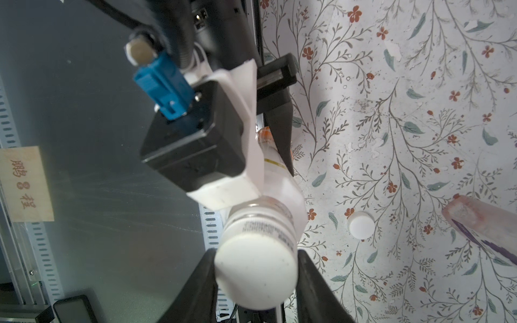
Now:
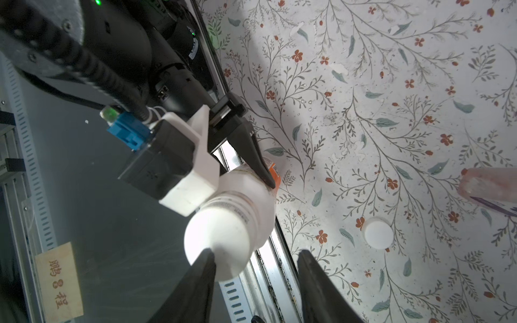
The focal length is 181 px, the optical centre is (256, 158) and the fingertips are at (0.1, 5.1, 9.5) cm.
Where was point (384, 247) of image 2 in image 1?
[361, 238]
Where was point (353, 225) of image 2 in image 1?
[342, 213]
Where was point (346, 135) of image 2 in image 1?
[370, 128]
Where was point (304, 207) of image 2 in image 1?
[303, 184]
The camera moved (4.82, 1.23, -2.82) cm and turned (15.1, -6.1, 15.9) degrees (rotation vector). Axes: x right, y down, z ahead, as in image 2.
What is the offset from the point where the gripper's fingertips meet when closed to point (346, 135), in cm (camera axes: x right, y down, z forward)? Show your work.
Same point in image 1: (370, 128)
Lens distortion: small
With the camera's turn undone = (370, 128) rotated by (-15.1, 6.1, -15.9) degrees = (388, 141)
Disparity in x = 388 - 346 = 42 px
Pixels from centre = 388 - 256 = 132 px
Depth = (focal length · move right - pixels from centre · move ahead) / disparity = (181 · 4.82 - 132 · (-2.82)) / 42 = (872.42 - (-372.24)) / 42 = 1244.66 / 42 = 29.6 cm
Right of the camera ≈ 14.7 cm
Down from the camera ≈ -3.4 cm
Offset = (right, down, depth) - fingertips = (14.7, -3.4, 29.6) - (0.1, 5.1, 9.5) = (14.6, -8.5, 20.1) cm
Is that point where the fingertips would close? no
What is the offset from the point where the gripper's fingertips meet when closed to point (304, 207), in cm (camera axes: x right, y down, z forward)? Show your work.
Same point in image 1: (303, 184)
Lens distortion: small
With the camera's turn undone = (303, 184) rotated by (-15.1, 6.1, -15.9) degrees = (341, 218)
Disparity in x = 341 - 304 = 37 px
Pixels from centre = 341 - 256 = 85 px
Depth = (focal length · move right - pixels from centre · move ahead) / disparity = (181 · 4.82 - 85 · (-2.82)) / 37 = (872.42 - (-239.7)) / 37 = 1112.12 / 37 = 30.1 cm
Right of the camera ≈ 7.9 cm
Down from the camera ≈ 7.6 cm
Offset = (right, down, depth) - fingertips = (7.9, 7.6, 30.1) - (0.1, 5.1, 9.5) = (7.8, 2.5, 20.6) cm
Is that point where the fingertips would close? no
